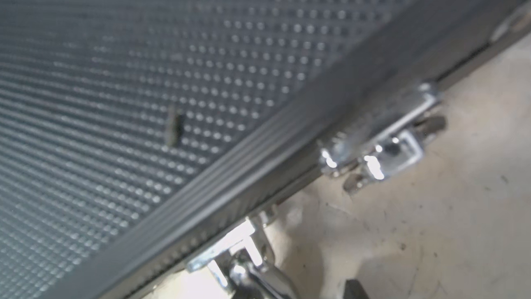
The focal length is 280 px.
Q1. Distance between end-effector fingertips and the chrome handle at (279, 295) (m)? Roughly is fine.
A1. 0.01 m from the fingertips.

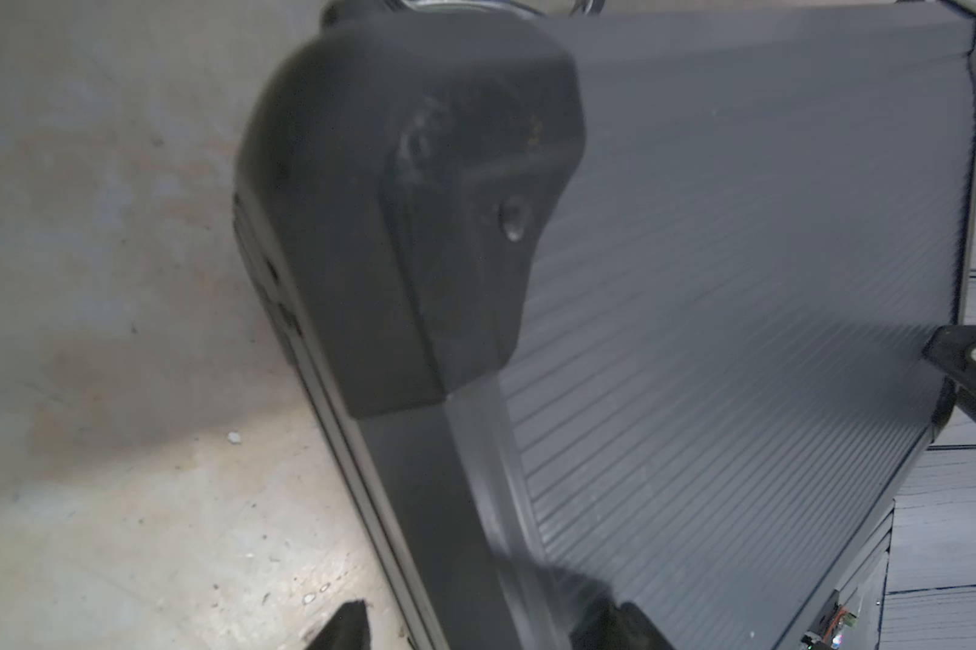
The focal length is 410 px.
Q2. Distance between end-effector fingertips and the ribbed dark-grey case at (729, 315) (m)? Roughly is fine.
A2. 0.09 m from the fingertips.

